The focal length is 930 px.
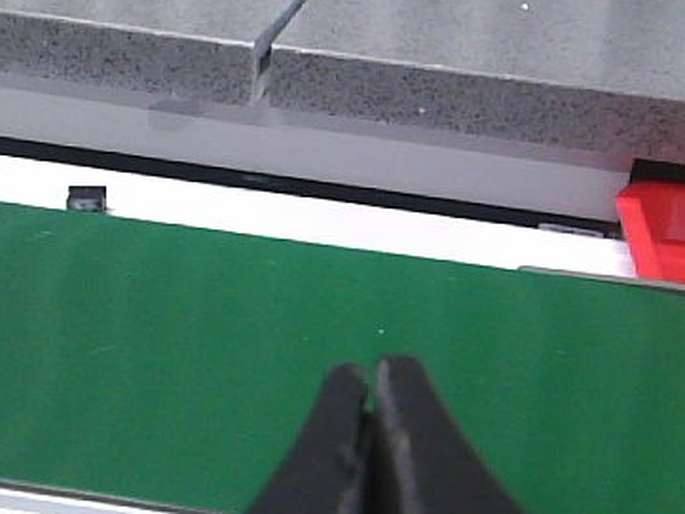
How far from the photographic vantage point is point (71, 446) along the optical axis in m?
0.276

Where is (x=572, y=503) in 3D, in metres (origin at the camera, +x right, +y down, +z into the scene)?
(0.065, 0.069, 0.270)

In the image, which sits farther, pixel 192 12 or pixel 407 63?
pixel 192 12

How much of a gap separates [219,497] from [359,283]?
119mm

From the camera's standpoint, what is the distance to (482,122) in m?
0.522

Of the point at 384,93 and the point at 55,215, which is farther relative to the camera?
the point at 384,93

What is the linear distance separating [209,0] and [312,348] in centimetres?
32.8

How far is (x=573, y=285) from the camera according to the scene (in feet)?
1.215

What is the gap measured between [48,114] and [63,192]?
0.061m

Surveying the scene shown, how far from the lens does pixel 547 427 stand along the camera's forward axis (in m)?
0.298

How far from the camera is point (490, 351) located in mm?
330

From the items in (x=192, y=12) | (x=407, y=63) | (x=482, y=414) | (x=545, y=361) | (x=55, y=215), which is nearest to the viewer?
(x=482, y=414)

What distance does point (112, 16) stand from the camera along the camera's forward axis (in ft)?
1.767

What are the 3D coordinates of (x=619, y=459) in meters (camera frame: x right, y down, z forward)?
(0.084, 0.061, 0.287)

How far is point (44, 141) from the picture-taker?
59.1cm

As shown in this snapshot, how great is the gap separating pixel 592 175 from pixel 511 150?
0.050 meters

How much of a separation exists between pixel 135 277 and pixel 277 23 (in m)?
0.259

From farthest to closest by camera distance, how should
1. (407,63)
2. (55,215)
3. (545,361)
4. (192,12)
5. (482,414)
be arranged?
(192,12) > (407,63) > (55,215) > (545,361) > (482,414)

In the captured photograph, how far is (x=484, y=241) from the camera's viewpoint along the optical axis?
53.8 centimetres

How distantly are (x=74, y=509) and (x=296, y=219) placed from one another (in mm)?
303

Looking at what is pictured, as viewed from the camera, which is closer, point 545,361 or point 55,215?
point 545,361

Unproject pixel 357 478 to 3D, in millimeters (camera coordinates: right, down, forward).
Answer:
(1, 20, 87)

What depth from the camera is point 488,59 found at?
52.8 centimetres
